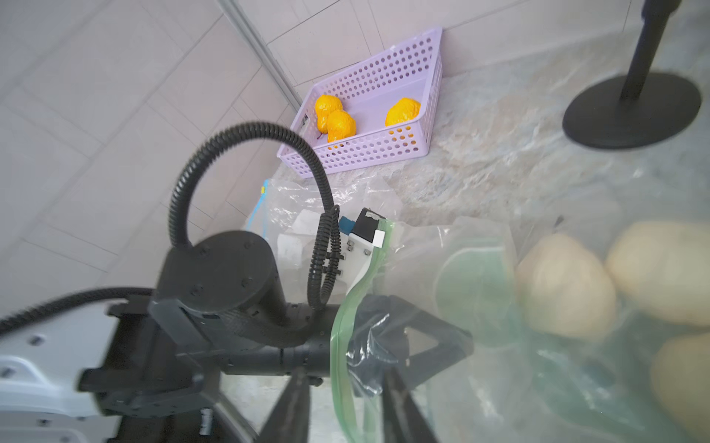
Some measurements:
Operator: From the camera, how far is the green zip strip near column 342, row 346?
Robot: About 7.0 inches.
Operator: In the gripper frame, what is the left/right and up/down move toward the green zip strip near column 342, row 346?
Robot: Left: 0.1 inches / down: 2.3 inches.
